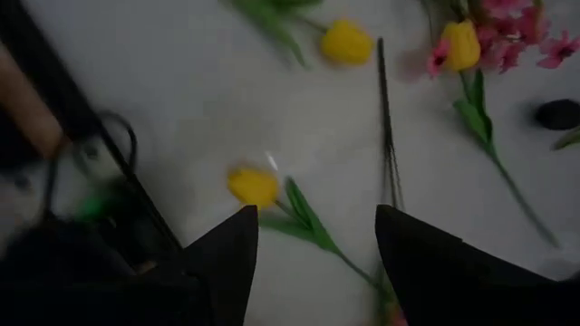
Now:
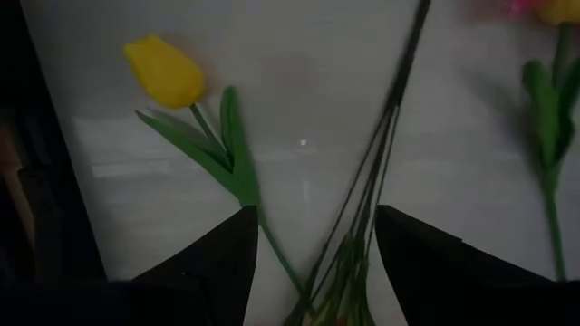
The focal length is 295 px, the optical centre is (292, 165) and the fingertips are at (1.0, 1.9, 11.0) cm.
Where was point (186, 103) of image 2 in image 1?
[272, 201]
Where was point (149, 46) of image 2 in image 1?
[244, 179]
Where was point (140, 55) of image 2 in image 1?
[240, 186]
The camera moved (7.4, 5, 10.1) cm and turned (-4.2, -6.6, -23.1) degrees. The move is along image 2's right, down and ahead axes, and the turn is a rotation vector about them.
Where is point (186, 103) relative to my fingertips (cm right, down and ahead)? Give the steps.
In image 1: (272, 201)
Lens distortion: small
Corrected for the turn = (272, 201) rotated by (4.2, 6.6, 23.1) degrees = (297, 176)
Disparity in x = 297 - 186 = 111 px
Pixels from centre = 297 - 292 = 5 px
Depth = (focal length * move right - pixels from centre * move ahead) / disparity = (295 * 7.4 - 5 * 10.1) / 111 = (2183 - 50.5) / 111 = 2132.5 / 111 = 19.2 cm
Right of the camera = (x - centre x) * depth / focal length = (186 - 292) * 19.2 / 295 = -6.9 cm
Down from the camera = (y - centre y) * depth / focal length = (103 - 165) * 19.2 / 295 = -4.0 cm
Offset = (right, down, depth) - fingertips = (-6.9, -4.0, 19.2) - (1.0, 1.9, 11.0) = (-7.9, -5.9, 8.2) cm
If I closed now, would that point be between the fingertips? no
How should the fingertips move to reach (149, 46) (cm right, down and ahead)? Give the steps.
In image 1: (244, 179)
Lens distortion: small
Corrected for the turn = (244, 179) rotated by (4.2, 6.6, 23.1) degrees = (280, 145)
Disparity in x = 280 - 149 = 131 px
Pixels from centre = 280 - 292 = -12 px
Depth = (focal length * move right - pixels from centre * move ahead) / disparity = (295 * 7.4 - (-12) * 10.1) / 131 = (2183 - (-121.2)) / 131 = 2304.2 / 131 = 17.6 cm
Right of the camera = (x - centre x) * depth / focal length = (149 - 292) * 17.6 / 295 = -8.5 cm
Down from the camera = (y - centre y) * depth / focal length = (46 - 165) * 17.6 / 295 = -7.1 cm
Offset = (right, down, depth) - fingertips = (-8.5, -7.1, 17.6) - (1.0, 1.9, 11.0) = (-9.5, -9.0, 6.6) cm
If I closed now, would that point be between the fingertips? no
